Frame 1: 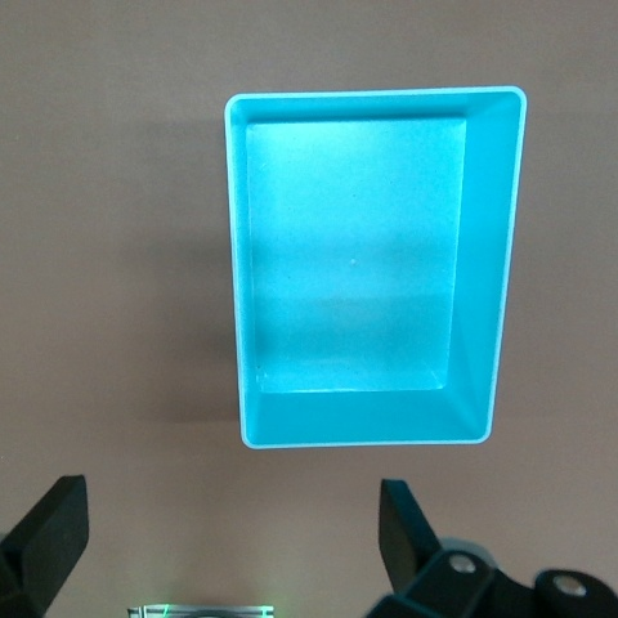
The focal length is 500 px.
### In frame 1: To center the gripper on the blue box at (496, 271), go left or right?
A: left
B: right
B

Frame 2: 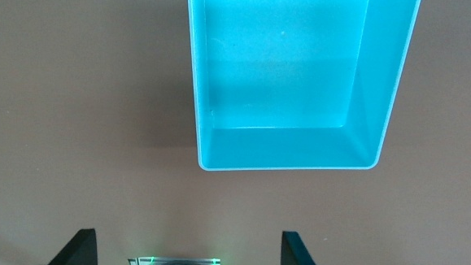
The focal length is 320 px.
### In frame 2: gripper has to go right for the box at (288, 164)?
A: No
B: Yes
B

